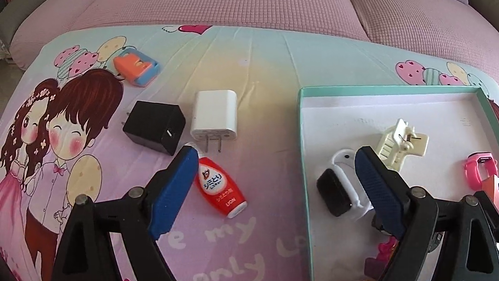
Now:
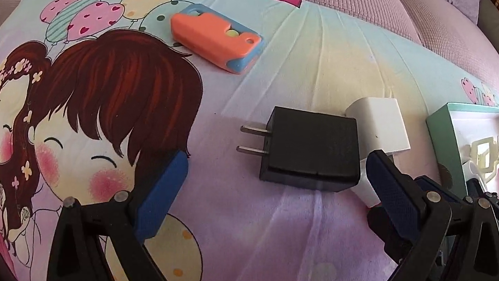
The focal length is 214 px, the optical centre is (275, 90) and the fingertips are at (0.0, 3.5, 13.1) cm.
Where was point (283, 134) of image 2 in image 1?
[133, 114]
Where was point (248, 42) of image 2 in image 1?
[143, 68]
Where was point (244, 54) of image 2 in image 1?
[138, 75]
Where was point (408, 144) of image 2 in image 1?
[229, 125]
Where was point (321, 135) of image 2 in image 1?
[151, 114]
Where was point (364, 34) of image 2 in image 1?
[252, 42]
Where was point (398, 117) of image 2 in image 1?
[227, 104]
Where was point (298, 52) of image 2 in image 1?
[181, 68]
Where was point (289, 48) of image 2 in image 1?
[176, 66]
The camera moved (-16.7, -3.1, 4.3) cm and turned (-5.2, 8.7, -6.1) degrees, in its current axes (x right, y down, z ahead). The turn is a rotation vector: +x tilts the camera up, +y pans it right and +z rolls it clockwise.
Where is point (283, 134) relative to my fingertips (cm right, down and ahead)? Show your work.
Same point in image 1: (133, 114)
Lens distortion: too large to triangulate
Depth by eye ≈ 10.8 cm
Right of the camera = (x − centre x) × depth ÷ focal length = (283 − 275) × 10.8 ÷ 214 = 0.4 cm
Down from the camera = (y − centre y) × depth ÷ focal length = (134 − 90) × 10.8 ÷ 214 = 2.2 cm
Offset = (right, down, depth) − fingertips = (0.4, 2.2, 10.8) − (0.0, 3.5, 13.1) = (0.4, -1.3, -2.3) cm
Would the fingertips close on that exact spot? no
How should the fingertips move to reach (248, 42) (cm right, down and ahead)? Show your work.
Same point in image 1: (143, 68)
Lens distortion: too large to triangulate
Depth by eye ≈ 14.8 cm
Right of the camera = (x − centre x) × depth ÷ focal length = (248 − 275) × 14.8 ÷ 214 = -1.9 cm
Down from the camera = (y − centre y) × depth ÷ focal length = (42 − 90) × 14.8 ÷ 214 = -3.3 cm
Offset = (right, down, depth) − fingertips = (-1.9, -3.3, 14.8) − (0.0, 3.5, 13.1) = (-1.9, -6.8, 1.7) cm
Would the fingertips close on that exact spot? no
